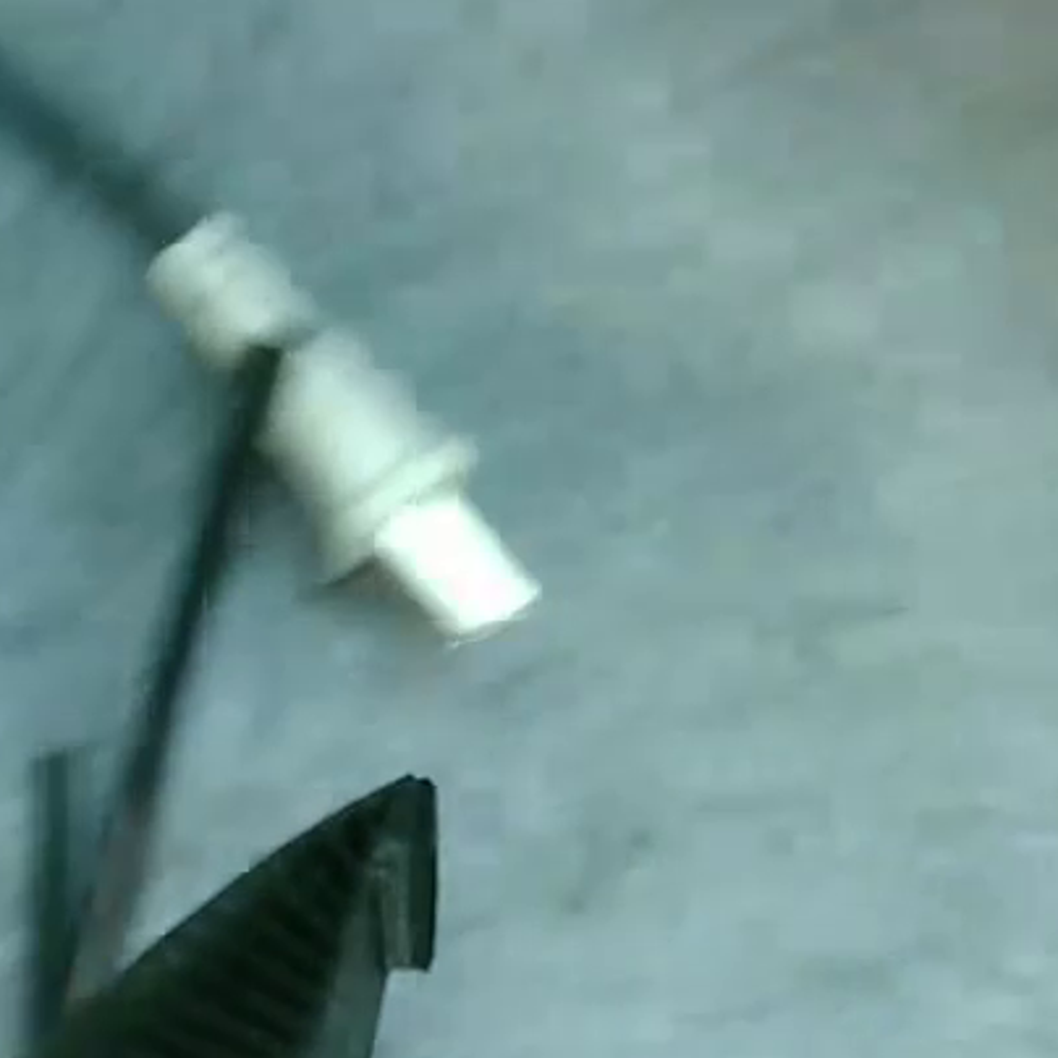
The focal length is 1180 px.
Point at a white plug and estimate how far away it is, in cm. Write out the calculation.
Location: (375, 472)
Opposite edges: (216, 217), (478, 631)
Span in the image = √((478 - 216)² + (631 - 217)²) = 490 px
Real span ≈ 6.0 cm
Depth = focal length · real span / span in the image = 1180 · 6.0 / 490 = 14.4 cm
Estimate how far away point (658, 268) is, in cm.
16.3
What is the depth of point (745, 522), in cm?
17.0
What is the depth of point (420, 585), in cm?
15.0
